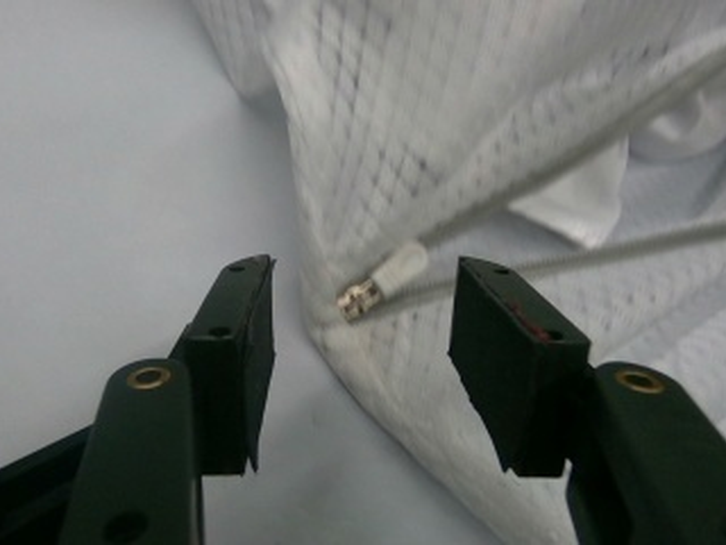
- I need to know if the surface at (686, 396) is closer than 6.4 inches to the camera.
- yes
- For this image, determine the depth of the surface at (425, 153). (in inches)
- around 5.6 inches
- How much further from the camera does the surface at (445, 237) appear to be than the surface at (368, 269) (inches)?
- around 0.8 inches
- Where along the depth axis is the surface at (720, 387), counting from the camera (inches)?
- around 6.0 inches
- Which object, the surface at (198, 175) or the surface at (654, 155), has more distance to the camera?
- the surface at (654, 155)
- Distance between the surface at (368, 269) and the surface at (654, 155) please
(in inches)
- around 6.0 inches
